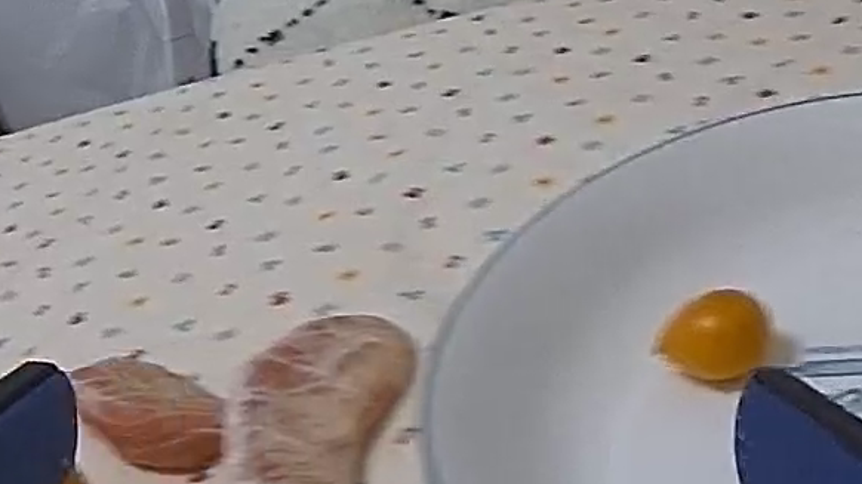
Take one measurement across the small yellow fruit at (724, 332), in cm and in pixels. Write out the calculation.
True size ≈ 2.7 cm
Endpoints: (682, 375), (756, 301)
Size in the image = √((756 - 682)² + (375 - 301)²) = 105 px
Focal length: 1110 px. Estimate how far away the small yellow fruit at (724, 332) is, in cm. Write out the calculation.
Depth = focal length × true size / size in the image = 1110 × 2.7 / 105 = 28.5 cm
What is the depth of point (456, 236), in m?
0.396
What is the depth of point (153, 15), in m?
1.684
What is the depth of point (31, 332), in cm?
42.1
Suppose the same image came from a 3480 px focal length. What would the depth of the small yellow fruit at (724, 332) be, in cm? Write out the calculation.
Depth = focal length × true size / size in the image = 3480 × 2.7 / 105 = 89.5 cm
